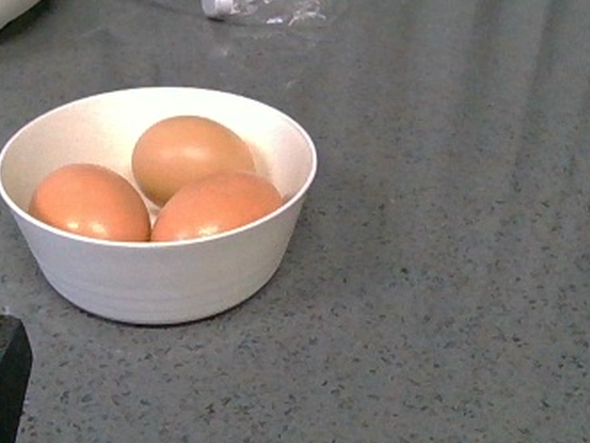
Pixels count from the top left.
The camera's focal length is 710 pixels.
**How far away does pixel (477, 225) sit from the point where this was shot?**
12.6 inches, roughly.

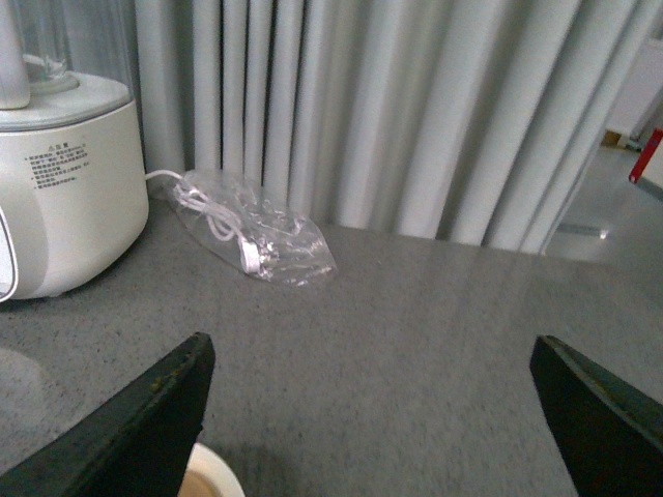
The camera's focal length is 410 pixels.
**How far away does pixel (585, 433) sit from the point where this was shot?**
3.2 inches, roughly.

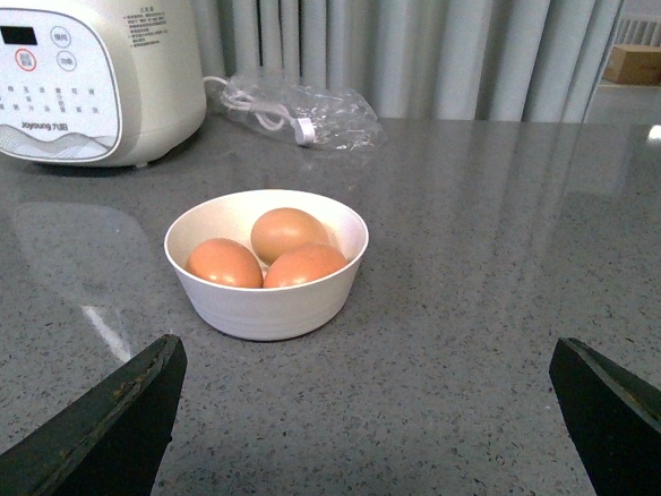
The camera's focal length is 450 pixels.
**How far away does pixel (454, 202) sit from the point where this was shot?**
16.7 inches, roughly.

